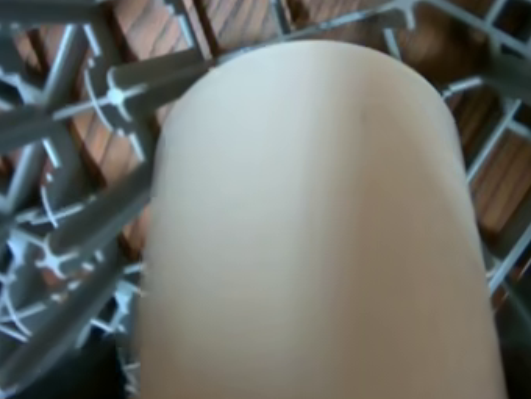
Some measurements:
**how much do i slide the jaws over and up or down so they're lined up on the cream cup located at column 316, row 241
I need it in centimeters. Roughly is fine. Answer in JSON. Use signs: + is right and down.**
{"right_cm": 0, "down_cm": -3}

